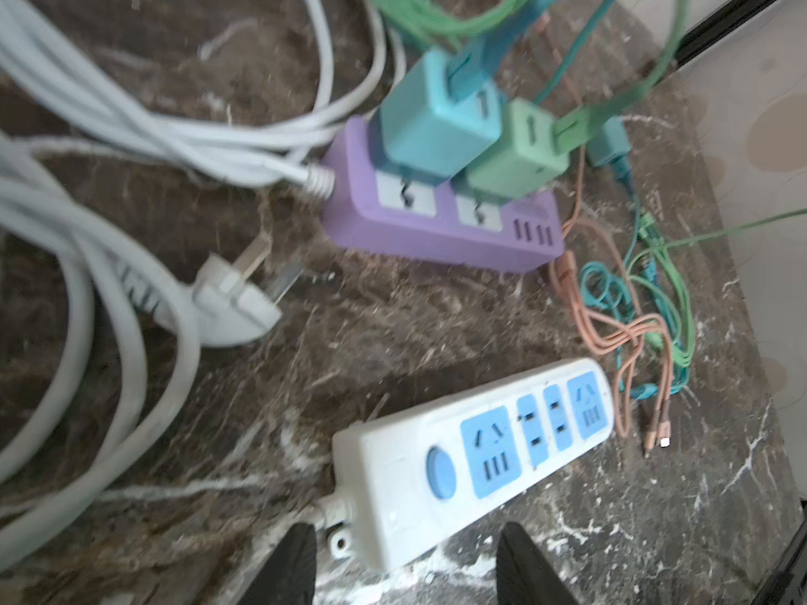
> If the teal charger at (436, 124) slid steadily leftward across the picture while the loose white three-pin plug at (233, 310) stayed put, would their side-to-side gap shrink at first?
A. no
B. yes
B
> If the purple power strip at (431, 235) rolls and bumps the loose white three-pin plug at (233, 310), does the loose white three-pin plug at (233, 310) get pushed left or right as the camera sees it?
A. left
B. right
A
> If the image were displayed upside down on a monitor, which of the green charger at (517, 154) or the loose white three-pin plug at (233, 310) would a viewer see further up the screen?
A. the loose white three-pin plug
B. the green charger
A
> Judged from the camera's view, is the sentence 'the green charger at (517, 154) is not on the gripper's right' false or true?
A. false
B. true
A
